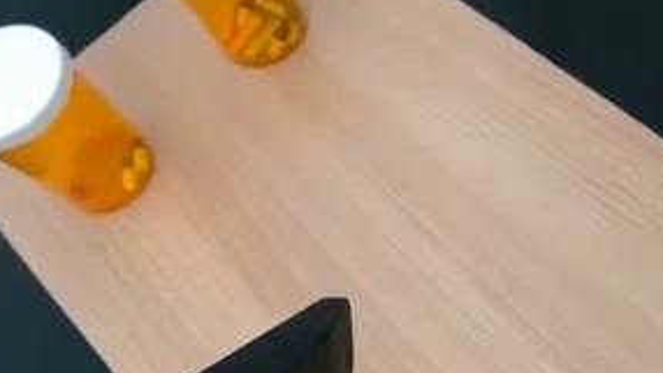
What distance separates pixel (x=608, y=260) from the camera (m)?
0.246 m
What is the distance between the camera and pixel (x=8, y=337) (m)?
0.358 m
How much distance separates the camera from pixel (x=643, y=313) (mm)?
235 mm
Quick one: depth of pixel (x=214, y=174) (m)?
0.308 m
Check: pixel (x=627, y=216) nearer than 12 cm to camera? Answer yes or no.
No
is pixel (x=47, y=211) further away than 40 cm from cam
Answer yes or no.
No
